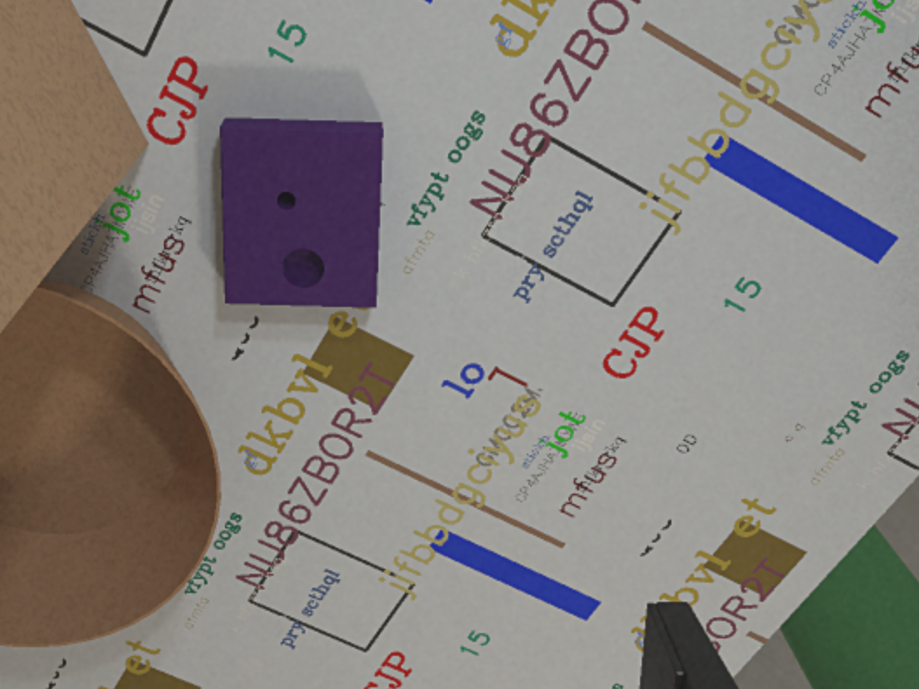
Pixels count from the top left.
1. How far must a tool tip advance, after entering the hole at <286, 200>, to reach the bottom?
approx. 0.8 centimeters
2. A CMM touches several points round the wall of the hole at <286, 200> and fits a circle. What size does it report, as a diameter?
approx. 0.6 centimeters
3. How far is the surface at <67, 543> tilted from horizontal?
approx. 65 degrees
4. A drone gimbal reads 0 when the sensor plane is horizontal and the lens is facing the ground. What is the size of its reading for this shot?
approx. 27 degrees
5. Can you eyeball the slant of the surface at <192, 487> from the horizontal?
approx. 67 degrees
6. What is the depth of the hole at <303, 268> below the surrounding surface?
approx. 0.6 centimeters
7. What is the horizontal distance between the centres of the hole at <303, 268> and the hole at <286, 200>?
approx. 2.5 centimeters
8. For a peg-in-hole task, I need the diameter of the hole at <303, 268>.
approx. 1.4 centimeters
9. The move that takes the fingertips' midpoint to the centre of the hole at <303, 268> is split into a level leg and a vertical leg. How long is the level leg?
approx. 2.8 centimeters
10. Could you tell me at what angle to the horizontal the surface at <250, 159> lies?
approx. 0 degrees
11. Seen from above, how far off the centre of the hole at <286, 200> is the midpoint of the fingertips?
approx. 1.9 centimeters
